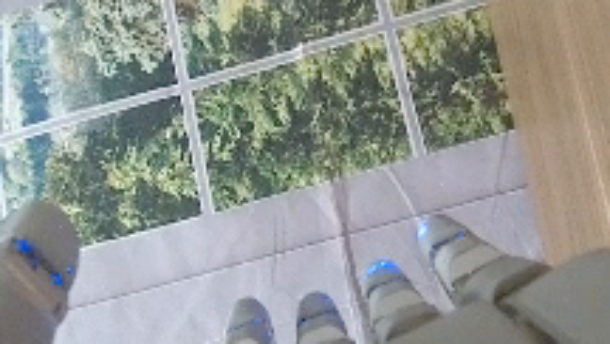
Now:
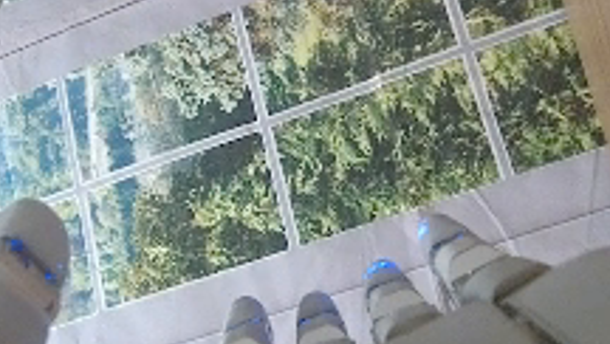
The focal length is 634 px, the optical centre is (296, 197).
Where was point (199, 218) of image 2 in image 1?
[113, 179]
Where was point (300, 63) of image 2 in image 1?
[224, 28]
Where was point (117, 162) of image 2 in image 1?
[30, 117]
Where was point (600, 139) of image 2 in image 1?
[509, 123]
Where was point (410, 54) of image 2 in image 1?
[333, 27]
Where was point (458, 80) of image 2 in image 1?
[379, 56]
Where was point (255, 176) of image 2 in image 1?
[172, 139]
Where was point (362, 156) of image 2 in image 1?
[280, 126]
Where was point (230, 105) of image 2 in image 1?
[150, 66]
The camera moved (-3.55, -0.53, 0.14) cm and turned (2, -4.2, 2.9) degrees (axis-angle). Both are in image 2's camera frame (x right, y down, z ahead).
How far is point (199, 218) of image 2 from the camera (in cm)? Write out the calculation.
Match in image 1: (113, 179)
Lens distortion: small
Without the rotation = (113, 179) rotated by (-2, 4.2, -2.9) degrees = (162, 209)
Parallax in x = 162 - 199 = -37 px
Pixels from centre = 162 - 296 = -134 px
Depth = (focal length * move right - pixels from centre * move ahead) / parallax = (634 * (-3.55) - (-134) * 0.14) / (-37) = (-2250.7 - (-18.76)) / (-37) = -2231.94 / (-37) = 60.3 cm
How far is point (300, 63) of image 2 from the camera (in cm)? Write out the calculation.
Match in image 1: (224, 28)
Lens distortion: small, but non-square pixels can throw off triangulation
Estimated depth: about 60.6 cm
